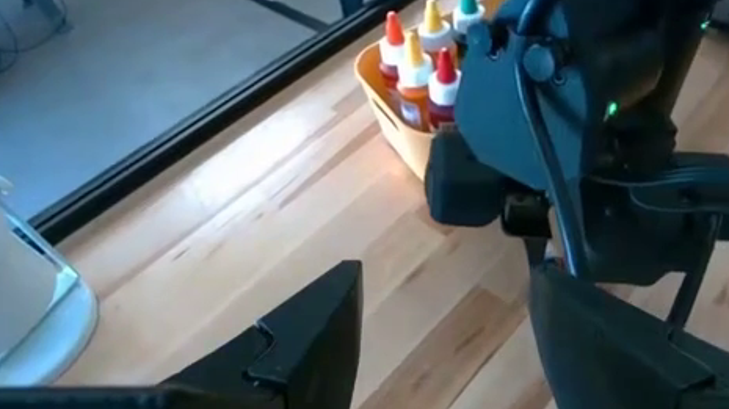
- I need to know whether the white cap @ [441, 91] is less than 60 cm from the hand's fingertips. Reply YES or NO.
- YES
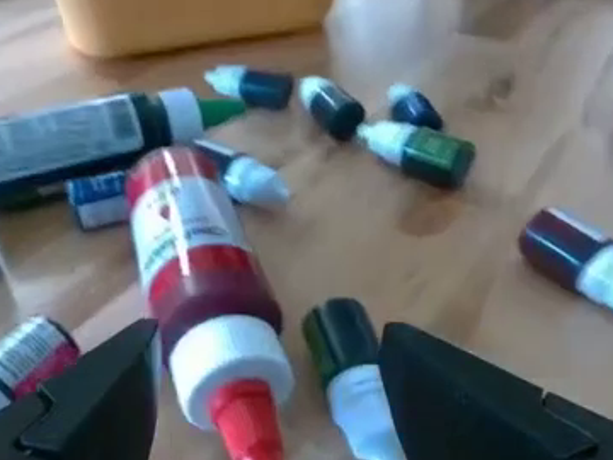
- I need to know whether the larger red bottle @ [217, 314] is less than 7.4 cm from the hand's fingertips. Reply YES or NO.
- YES
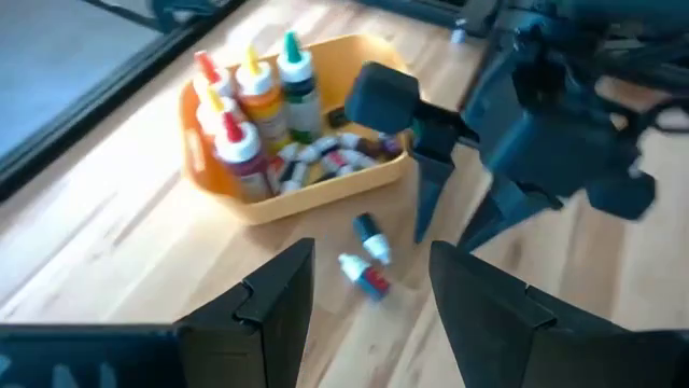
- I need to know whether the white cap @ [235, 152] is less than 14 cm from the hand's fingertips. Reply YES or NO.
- NO
